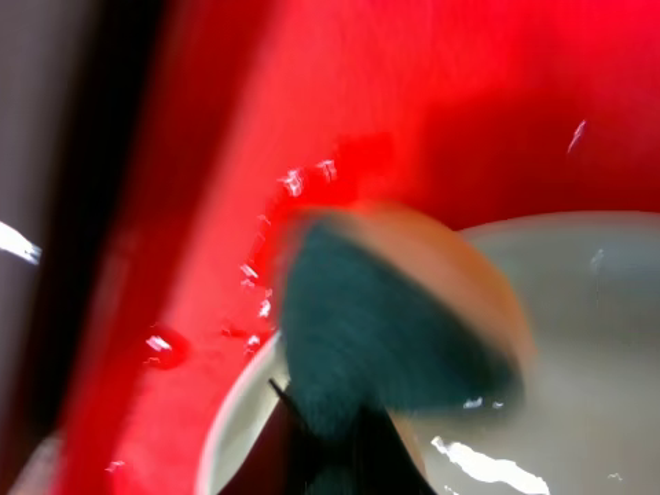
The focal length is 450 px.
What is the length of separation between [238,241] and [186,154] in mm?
27

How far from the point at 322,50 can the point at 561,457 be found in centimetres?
13.6

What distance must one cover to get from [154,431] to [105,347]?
0.109 ft

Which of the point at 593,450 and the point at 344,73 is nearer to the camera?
the point at 344,73

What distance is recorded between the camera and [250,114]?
11.4cm

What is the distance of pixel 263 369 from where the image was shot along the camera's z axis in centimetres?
13.5

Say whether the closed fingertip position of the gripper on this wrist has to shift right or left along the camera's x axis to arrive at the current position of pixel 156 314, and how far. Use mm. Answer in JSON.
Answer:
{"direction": "left", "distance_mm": 51}

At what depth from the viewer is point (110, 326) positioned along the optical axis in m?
0.13

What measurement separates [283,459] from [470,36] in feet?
0.32

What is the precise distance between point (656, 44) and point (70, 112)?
14.3cm

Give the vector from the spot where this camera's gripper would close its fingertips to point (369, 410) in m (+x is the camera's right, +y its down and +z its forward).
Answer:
(0.007, -0.006, -0.018)

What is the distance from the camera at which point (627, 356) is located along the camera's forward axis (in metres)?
0.12

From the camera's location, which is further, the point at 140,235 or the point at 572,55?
the point at 140,235

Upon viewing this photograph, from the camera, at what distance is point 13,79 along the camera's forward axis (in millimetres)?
114

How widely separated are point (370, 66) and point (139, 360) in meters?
0.11

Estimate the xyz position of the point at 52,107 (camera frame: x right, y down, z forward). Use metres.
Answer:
(-0.072, -0.036, 0.115)

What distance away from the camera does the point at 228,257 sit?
0.13 metres

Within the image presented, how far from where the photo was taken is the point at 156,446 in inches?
5.83

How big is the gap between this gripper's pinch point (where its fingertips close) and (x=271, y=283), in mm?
42

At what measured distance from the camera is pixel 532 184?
11.3cm

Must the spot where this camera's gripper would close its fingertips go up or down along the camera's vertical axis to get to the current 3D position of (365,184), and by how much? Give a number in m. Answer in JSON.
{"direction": "up", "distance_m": 0.050}

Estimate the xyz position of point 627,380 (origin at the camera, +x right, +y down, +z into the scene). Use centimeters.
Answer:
(8.6, 3.8, 12.7)

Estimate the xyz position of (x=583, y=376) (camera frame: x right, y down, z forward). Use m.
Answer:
(0.073, 0.037, 0.127)

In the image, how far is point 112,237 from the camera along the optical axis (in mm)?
125
